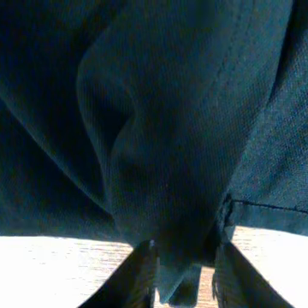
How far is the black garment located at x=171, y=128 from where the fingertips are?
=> 43 millimeters.
